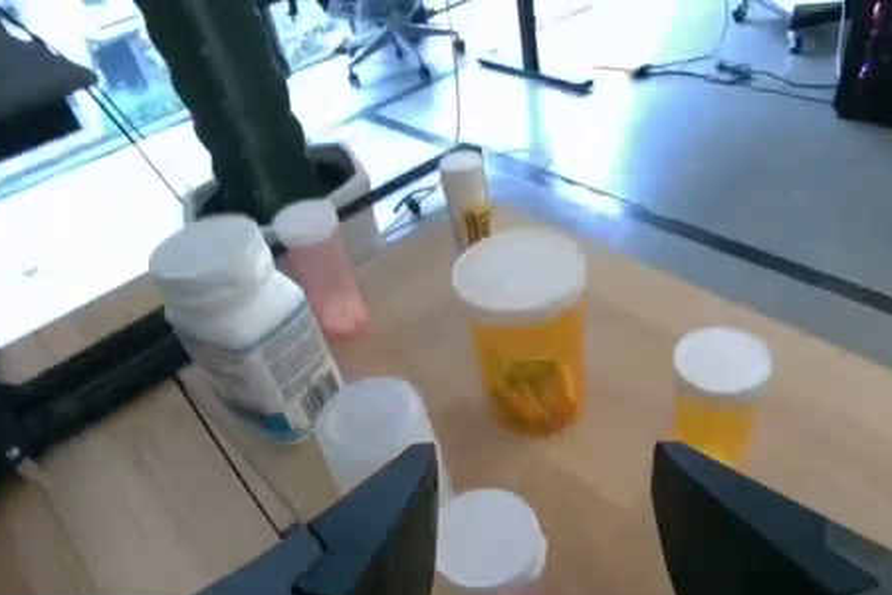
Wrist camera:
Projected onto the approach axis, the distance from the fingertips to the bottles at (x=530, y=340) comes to 105 mm.
